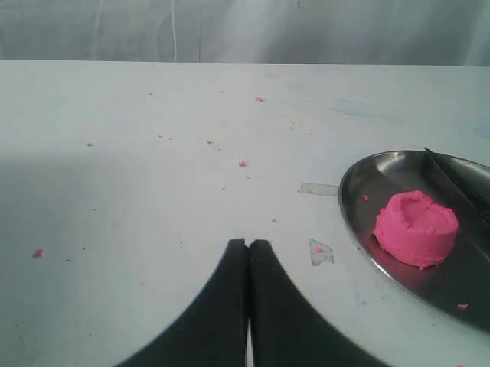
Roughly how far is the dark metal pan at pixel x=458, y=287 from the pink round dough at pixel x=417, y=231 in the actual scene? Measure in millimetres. 60 mm.
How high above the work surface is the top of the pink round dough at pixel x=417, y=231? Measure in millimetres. 37 mm.
